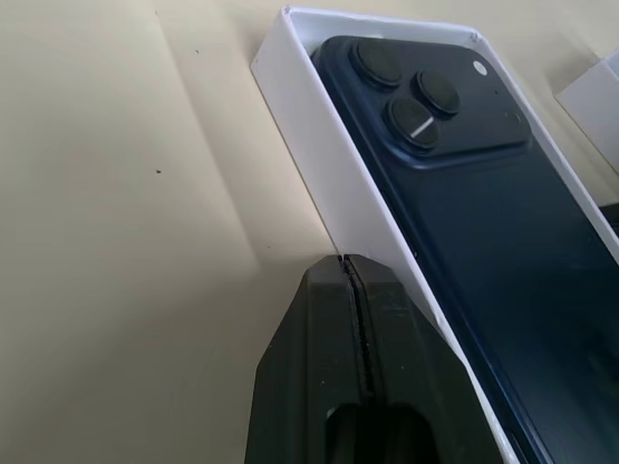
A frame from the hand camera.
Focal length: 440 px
1. camera to the shallow white rectangular tray seen at <326, 180> distance pls
Measure in centimetres.
10.8
2. camera to the point at <209, 229> distance pls
Measure in centimetres.
10.0
3. camera to the point at <58, 443> distance pls
Measure in centimetres.
7.1
